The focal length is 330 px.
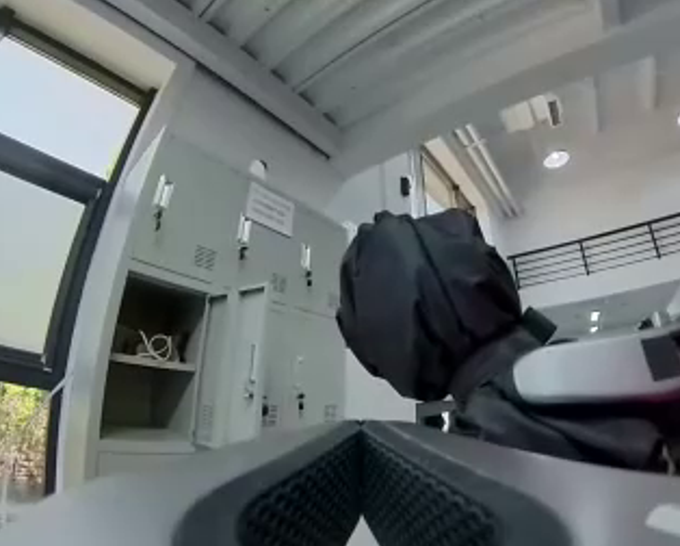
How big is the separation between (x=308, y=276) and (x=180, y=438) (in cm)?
71.0

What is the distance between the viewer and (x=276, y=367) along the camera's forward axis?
1059 mm

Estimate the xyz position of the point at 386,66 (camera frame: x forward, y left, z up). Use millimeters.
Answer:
(1816, -274, 1293)

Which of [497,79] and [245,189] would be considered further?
[497,79]

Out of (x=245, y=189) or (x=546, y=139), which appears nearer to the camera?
(x=245, y=189)

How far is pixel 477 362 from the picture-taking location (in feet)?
0.505

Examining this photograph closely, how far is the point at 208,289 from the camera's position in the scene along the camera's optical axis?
0.936m

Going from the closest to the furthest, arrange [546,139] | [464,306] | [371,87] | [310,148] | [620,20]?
1. [464,306]
2. [620,20]
3. [371,87]
4. [310,148]
5. [546,139]

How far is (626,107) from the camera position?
4.914 m

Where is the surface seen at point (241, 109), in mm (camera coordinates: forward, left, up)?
(1793, 596, 966)

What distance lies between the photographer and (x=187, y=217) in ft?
3.036

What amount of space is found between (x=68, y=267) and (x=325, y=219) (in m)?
1.154

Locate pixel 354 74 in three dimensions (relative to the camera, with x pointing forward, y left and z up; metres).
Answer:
(1.888, -0.075, 1.265)

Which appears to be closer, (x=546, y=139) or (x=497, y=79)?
(x=497, y=79)

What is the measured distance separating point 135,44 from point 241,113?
691mm

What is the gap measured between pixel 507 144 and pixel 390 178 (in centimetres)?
417.4

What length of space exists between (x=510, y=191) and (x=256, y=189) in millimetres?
6799

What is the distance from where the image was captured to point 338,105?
2123 millimetres

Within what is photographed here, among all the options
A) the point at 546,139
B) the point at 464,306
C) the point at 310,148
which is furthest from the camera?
the point at 546,139

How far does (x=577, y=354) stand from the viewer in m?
0.117

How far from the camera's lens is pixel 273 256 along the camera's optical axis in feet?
3.780

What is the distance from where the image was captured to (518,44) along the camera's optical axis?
1473 mm

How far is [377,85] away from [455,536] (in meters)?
2.302
